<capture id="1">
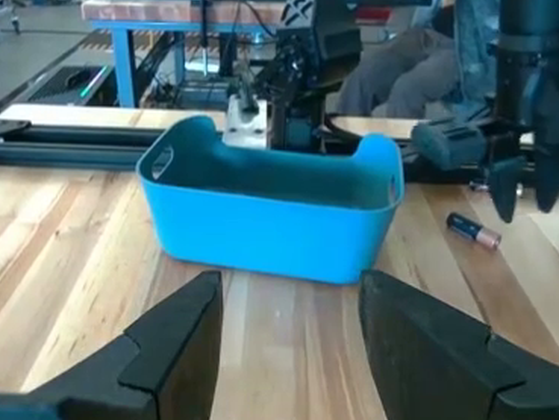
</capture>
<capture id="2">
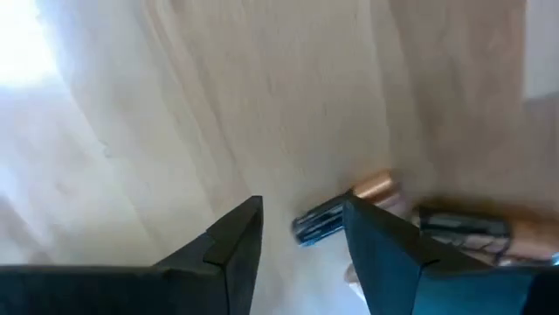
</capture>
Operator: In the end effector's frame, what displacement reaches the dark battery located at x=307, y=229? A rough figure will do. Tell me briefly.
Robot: Move 2 millimetres right, 19 millimetres down and 14 millimetres forward.
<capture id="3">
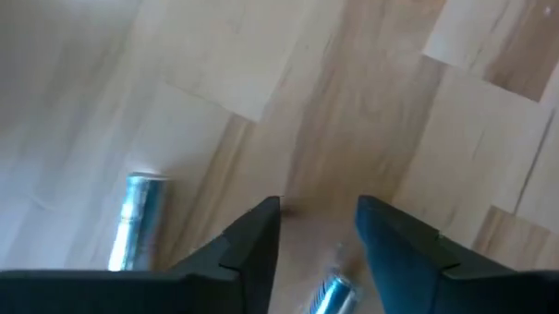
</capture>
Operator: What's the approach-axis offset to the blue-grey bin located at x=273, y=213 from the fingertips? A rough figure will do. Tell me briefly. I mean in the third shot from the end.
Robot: Roughly 229 millimetres ahead of the tips.
